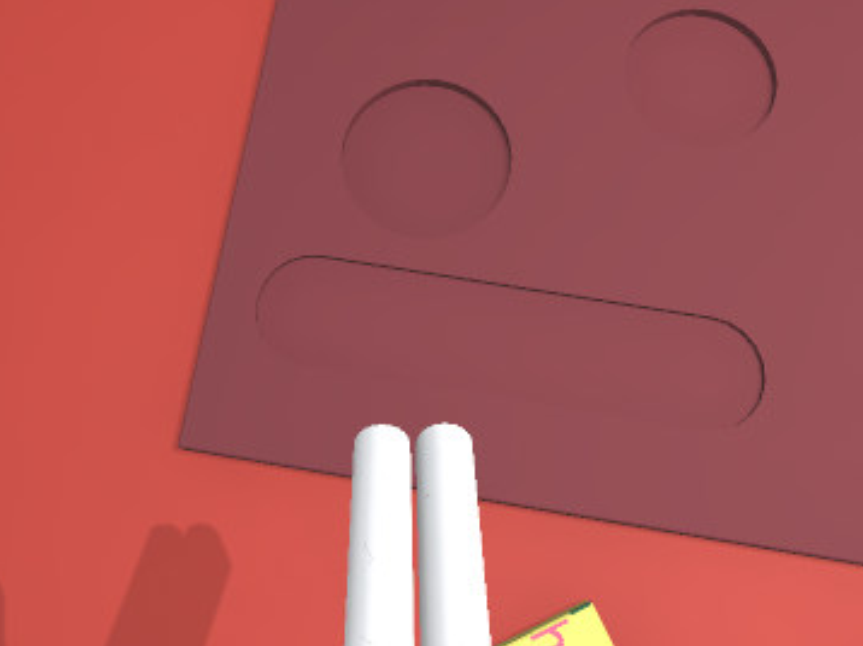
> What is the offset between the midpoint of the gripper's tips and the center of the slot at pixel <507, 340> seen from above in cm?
5.7
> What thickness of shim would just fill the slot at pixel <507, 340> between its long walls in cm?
3.4
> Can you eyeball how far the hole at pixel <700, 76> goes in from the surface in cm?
0.5
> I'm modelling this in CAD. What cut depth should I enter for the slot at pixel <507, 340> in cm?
0.3
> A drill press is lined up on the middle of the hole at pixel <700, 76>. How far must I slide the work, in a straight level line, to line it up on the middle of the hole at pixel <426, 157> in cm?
9.2
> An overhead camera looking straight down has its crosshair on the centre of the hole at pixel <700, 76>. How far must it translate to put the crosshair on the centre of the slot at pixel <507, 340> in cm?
10.7
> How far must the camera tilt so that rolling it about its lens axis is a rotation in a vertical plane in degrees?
78
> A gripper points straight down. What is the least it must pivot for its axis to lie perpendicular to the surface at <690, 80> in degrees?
0
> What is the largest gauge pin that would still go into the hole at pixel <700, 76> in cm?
4.9
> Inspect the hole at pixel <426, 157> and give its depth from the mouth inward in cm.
0.5
